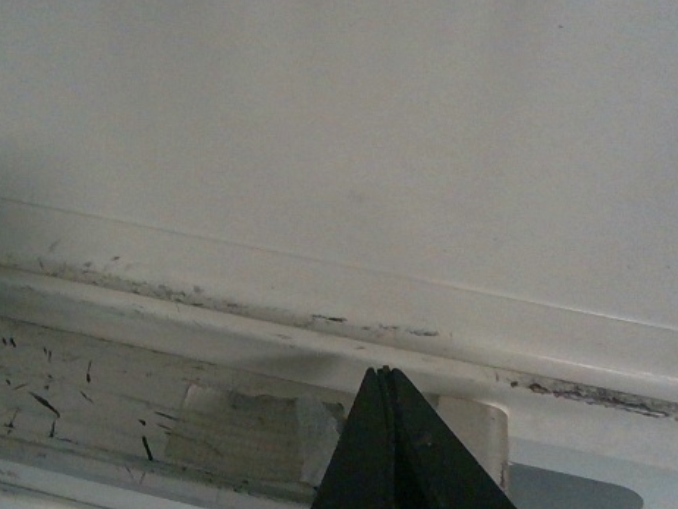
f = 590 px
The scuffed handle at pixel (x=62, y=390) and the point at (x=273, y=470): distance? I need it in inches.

Roughly 1.6 inches

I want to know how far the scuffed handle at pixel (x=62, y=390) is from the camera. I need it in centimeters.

Roughly 10.6 centimeters

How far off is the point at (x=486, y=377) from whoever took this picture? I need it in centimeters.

Roughly 10.8 centimeters

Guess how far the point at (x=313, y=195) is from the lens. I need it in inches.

Roughly 5.1 inches

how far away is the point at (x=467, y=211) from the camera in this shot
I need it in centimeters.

Roughly 13.0 centimeters

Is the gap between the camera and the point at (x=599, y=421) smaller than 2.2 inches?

No

